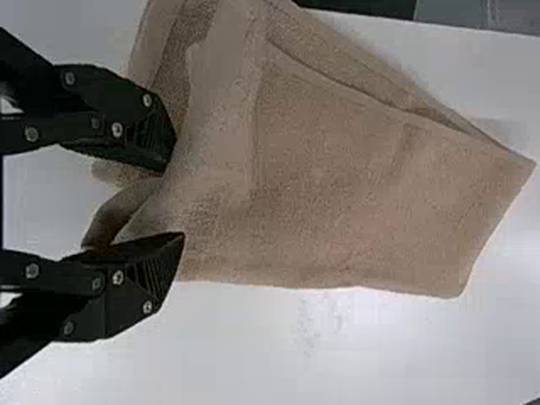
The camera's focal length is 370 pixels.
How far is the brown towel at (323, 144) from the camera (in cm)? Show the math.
Actual size ≈ 20.2 cm
Edges: (288, 285), (349, 43)
Size in pixels = √((349 - 288)² + (285 - 43)²) = 250 px
Depth = focal length × actual size / size in pixels = 370 × 20.2 / 250 = 29.9 cm
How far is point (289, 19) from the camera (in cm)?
25.4
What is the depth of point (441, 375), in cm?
50.5
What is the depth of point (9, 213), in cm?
23.0
